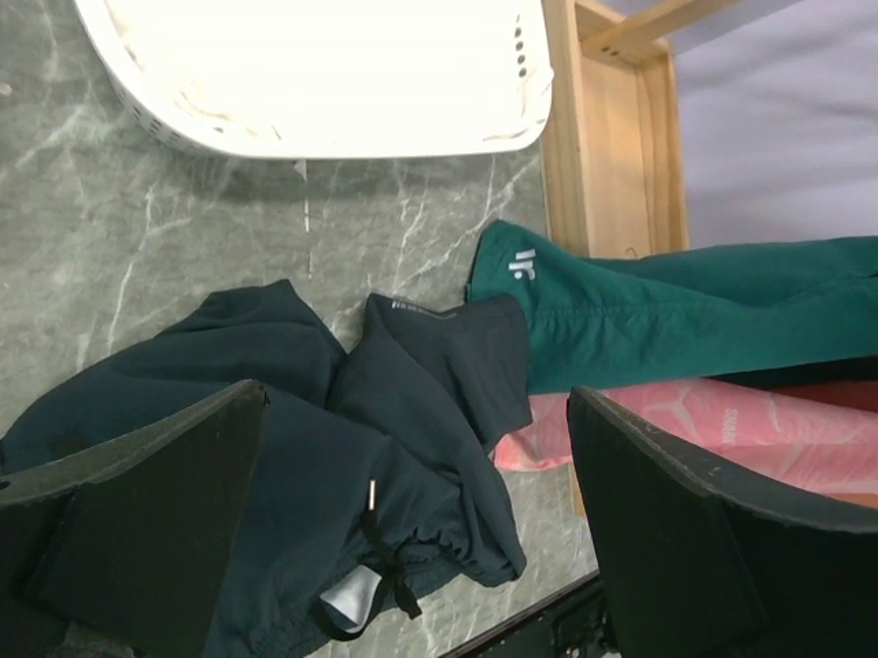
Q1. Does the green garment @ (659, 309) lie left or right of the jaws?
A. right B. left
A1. A.

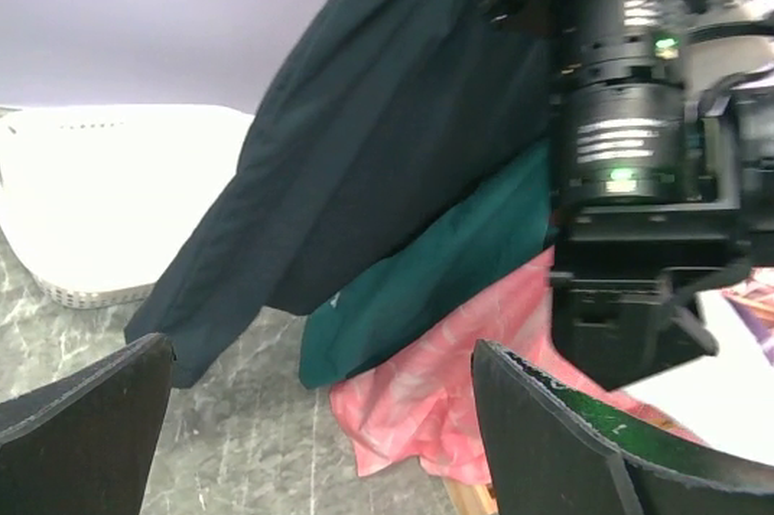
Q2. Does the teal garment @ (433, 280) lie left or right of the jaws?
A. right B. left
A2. A.

